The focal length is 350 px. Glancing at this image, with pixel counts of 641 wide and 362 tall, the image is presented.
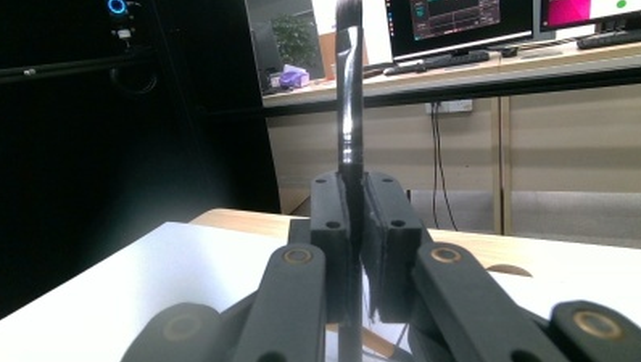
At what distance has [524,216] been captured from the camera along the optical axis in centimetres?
161.7

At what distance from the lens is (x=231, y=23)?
4.229 ft

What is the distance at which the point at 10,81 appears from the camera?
1.081 metres

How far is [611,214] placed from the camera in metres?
1.494

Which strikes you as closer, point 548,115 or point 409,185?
point 548,115

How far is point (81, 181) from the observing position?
127.2 cm

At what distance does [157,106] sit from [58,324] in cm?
132.0

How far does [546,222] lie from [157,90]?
5.990ft

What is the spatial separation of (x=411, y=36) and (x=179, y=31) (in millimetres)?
1043

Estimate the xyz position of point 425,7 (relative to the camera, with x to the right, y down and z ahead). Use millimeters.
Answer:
(481, -793, 1582)

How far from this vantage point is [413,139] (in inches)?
58.27

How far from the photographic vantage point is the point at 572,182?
1.276 m

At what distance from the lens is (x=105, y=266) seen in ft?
1.702

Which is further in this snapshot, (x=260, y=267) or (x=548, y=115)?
(x=548, y=115)

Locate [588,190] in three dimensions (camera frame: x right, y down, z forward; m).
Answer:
(0.978, 0.035, 1.264)

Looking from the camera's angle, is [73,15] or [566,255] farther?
[73,15]

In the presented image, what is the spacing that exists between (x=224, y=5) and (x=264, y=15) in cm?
255.0
